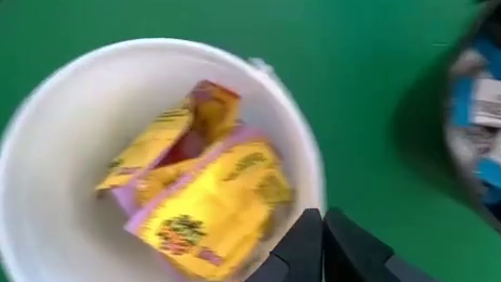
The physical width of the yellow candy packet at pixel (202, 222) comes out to 8.0 cm.
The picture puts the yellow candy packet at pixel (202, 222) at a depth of 19.1 cm.
